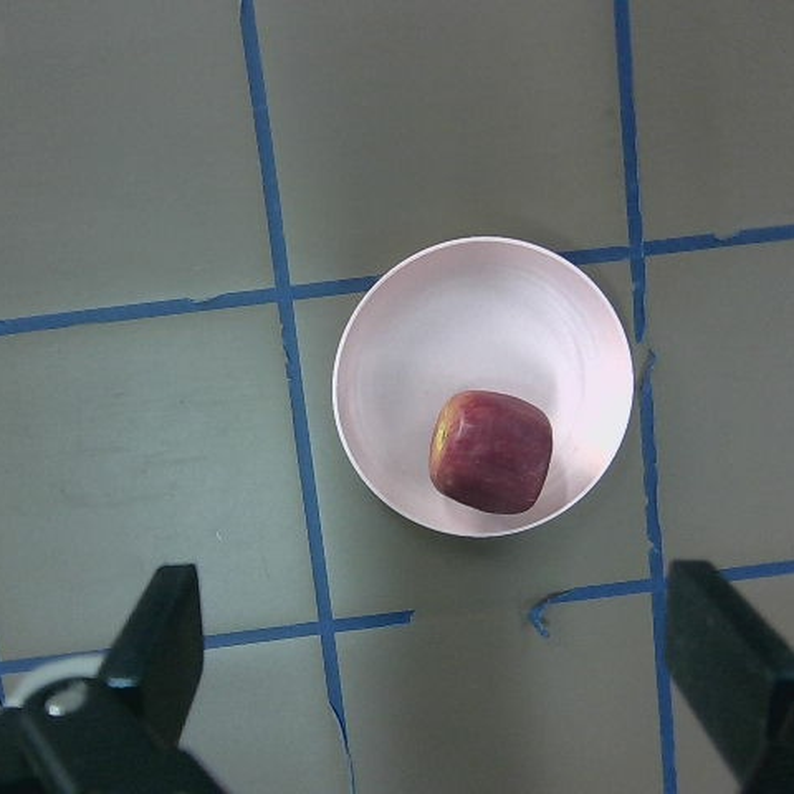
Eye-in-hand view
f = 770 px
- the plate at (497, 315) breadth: 0.19 m
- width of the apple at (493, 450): 0.07 m
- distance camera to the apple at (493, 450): 0.45 m
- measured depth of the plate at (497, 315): 0.51 m
